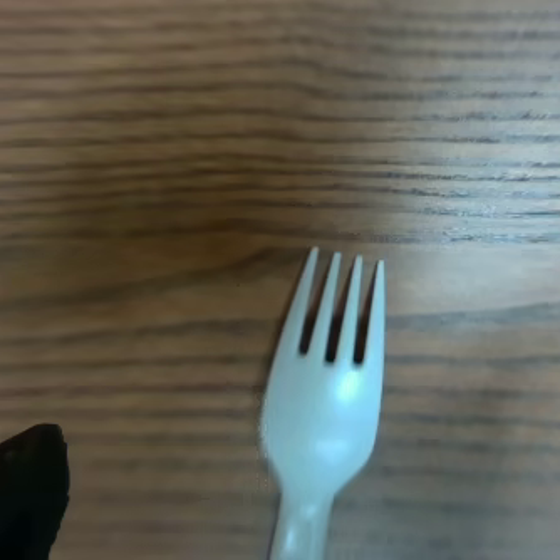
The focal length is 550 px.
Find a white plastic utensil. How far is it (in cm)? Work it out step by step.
Position in the image: (324, 394)
Opposite edges: (266, 398), (378, 420)
Size in pixels = √((378 − 266)² + (420 − 398)²) = 114 px
True size ≈ 2.6 cm
Distance from the camera = focal length × true size ÷ size in pixels = 550 × 2.6 ÷ 114 = 12.5 cm
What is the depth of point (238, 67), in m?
0.129
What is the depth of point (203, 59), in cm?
12.9
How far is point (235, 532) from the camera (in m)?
0.138
